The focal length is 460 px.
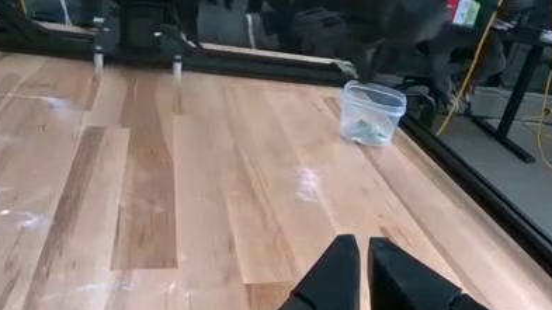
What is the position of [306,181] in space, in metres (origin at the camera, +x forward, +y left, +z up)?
(0.475, -0.033, -0.028)

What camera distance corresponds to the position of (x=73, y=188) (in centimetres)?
40.1

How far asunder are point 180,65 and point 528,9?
3.24m

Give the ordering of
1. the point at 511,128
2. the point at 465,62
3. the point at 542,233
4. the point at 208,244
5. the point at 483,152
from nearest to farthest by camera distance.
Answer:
the point at 208,244 → the point at 542,233 → the point at 465,62 → the point at 483,152 → the point at 511,128

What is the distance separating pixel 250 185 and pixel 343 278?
0.37 metres

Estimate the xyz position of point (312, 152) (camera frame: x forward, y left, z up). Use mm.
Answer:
(542, -45, 3)

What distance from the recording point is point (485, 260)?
39.0 cm

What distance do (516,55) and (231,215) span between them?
366.8cm

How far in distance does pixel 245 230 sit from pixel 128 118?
241mm

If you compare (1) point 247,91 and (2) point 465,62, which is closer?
(1) point 247,91

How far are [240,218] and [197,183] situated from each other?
0.219 ft

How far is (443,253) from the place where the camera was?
1.279 ft

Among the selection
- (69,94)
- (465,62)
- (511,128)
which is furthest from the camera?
(511,128)

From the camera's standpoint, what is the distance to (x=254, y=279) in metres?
0.33

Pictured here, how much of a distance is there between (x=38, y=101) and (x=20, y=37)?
204 mm

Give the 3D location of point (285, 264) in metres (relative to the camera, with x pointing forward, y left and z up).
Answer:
(0.352, -0.008, -0.085)

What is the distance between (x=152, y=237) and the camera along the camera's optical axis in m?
0.36

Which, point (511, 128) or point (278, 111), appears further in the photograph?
point (511, 128)

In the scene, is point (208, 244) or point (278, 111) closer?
point (208, 244)

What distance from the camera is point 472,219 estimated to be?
1.478ft

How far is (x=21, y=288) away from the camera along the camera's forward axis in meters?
0.30

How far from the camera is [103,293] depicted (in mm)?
302

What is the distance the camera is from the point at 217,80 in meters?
0.72
